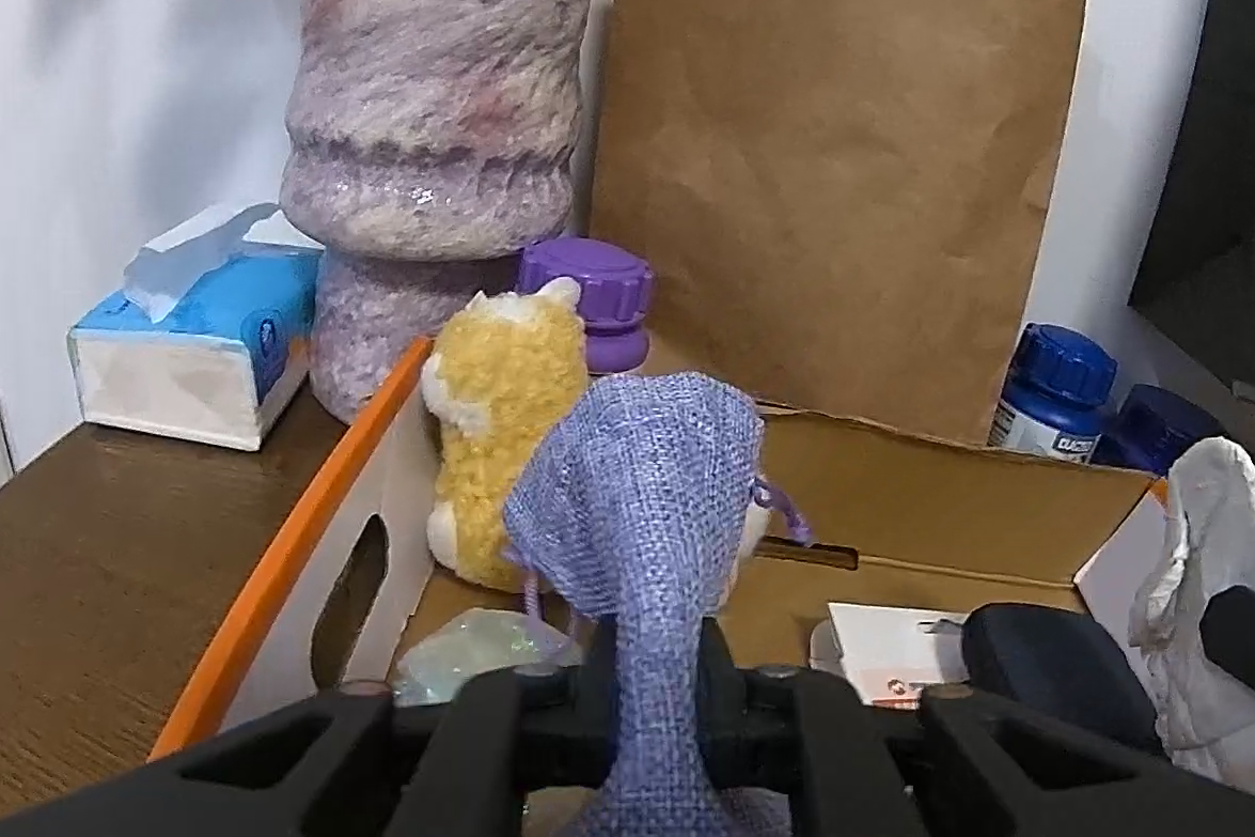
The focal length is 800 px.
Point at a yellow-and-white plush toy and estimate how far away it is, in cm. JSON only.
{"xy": [507, 368], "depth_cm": 24.6}
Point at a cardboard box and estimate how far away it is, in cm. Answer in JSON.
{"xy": [946, 527], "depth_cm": 32.5}
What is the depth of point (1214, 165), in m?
0.29
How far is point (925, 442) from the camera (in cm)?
30.3
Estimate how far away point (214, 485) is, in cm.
29.9
